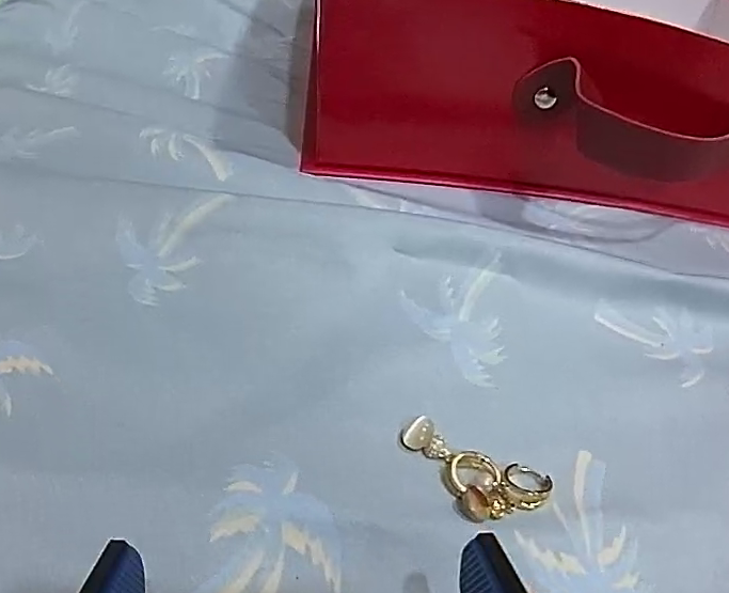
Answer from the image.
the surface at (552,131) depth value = 27 centimetres.
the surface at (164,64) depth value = 36 centimetres.
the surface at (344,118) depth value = 27 centimetres.
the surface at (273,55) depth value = 38 centimetres.
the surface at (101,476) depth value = 16 centimetres.
